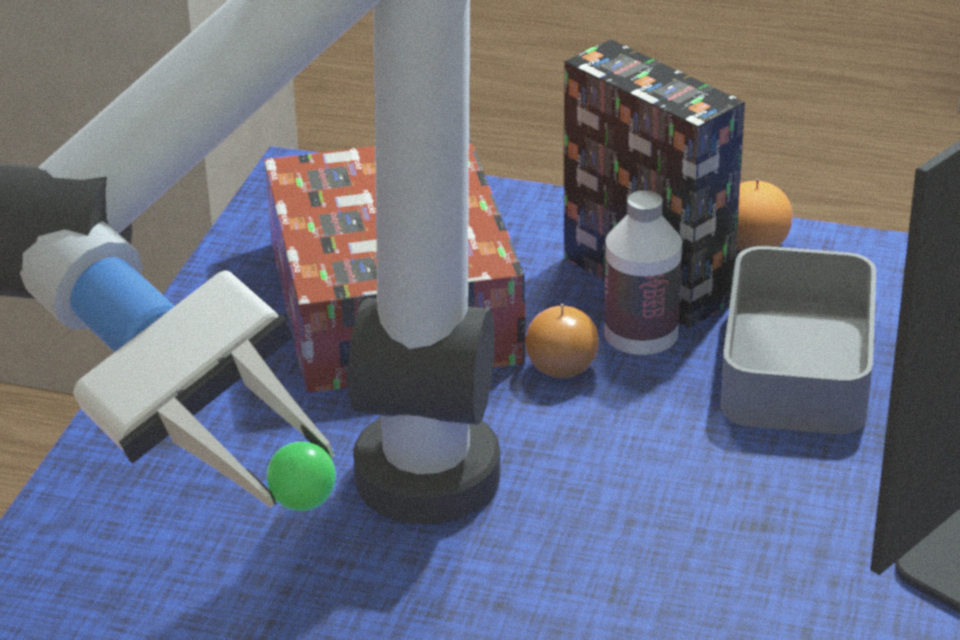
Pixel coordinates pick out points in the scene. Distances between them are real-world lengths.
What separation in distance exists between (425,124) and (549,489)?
35.1 centimetres

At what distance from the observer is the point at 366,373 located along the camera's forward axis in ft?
5.488

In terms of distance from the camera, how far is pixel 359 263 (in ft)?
6.148

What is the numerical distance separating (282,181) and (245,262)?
10.5 cm

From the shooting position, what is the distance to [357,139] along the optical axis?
4072 mm

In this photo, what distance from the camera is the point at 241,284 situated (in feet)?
4.663

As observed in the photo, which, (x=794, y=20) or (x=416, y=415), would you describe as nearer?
(x=416, y=415)

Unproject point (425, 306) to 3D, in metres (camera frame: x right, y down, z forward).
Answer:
(-0.042, -0.010, 1.650)

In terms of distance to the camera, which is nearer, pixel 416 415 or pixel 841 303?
pixel 416 415

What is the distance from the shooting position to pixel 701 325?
6.406 ft

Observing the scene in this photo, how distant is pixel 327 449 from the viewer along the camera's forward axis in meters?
1.342

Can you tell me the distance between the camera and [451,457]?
1731mm

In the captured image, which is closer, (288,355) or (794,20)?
(288,355)

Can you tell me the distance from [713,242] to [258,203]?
484mm

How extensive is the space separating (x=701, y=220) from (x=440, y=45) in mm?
413

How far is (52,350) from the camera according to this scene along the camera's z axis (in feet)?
11.117

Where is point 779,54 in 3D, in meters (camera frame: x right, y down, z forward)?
(0.600, -0.532, 4.315)
